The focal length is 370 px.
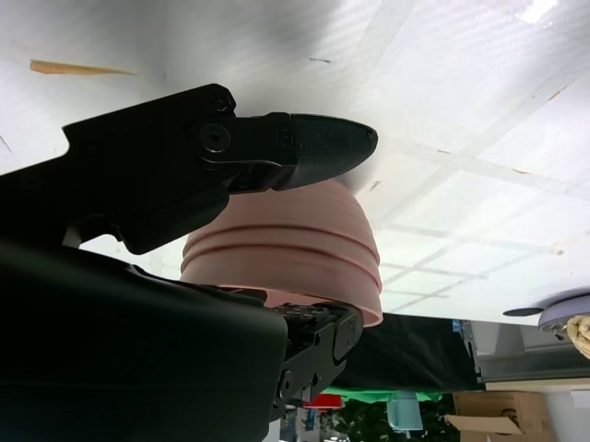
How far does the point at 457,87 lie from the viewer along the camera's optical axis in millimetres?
179

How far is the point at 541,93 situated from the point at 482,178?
0.08 metres

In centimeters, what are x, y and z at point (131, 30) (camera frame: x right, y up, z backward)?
(-6.9, 8.0, -15.0)

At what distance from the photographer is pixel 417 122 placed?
0.20m

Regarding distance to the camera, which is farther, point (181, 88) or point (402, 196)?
point (402, 196)

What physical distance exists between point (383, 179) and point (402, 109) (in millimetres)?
70

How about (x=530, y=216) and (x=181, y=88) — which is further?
(x=530, y=216)

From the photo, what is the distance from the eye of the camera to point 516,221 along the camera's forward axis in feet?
1.04

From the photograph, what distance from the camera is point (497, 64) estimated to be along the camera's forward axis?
0.543 ft

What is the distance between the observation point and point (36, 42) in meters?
0.15

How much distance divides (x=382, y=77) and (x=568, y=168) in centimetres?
16.1

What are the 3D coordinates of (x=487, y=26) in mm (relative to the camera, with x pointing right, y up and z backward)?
(78, 81, -148)

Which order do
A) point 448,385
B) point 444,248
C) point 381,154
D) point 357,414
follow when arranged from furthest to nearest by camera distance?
point 357,414 → point 448,385 → point 444,248 → point 381,154

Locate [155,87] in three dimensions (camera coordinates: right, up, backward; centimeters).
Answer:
(-7.0, 6.7, -17.8)

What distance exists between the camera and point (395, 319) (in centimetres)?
91.7

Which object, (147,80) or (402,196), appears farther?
(402,196)

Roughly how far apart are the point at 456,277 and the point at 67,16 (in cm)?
45.1

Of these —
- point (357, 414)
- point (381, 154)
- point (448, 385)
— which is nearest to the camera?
point (381, 154)

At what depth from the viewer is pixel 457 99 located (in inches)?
7.32

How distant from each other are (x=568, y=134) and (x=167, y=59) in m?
0.22

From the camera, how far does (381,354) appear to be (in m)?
0.90

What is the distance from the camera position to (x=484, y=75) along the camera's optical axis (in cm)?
17.2

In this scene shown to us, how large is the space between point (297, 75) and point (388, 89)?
0.05 meters
